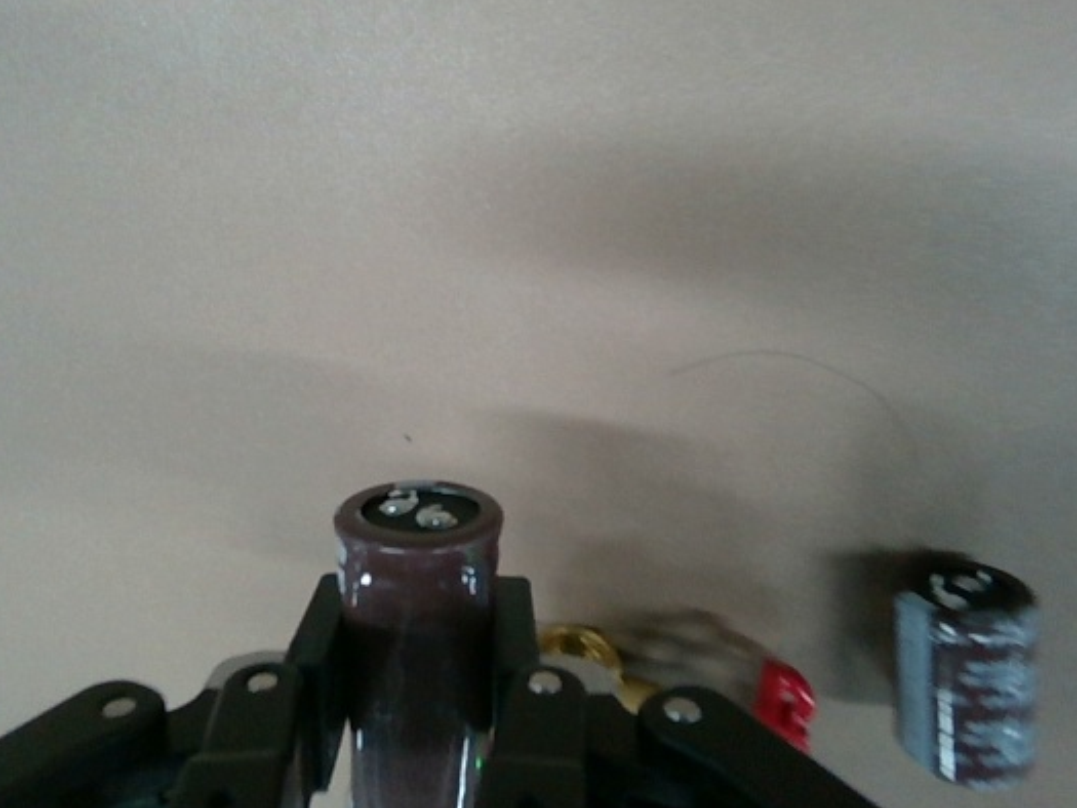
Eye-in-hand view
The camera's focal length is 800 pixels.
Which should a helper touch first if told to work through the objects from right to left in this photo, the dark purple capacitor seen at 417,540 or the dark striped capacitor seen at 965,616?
The dark striped capacitor.

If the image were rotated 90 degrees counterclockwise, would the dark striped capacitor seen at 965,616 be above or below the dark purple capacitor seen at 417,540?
Above.

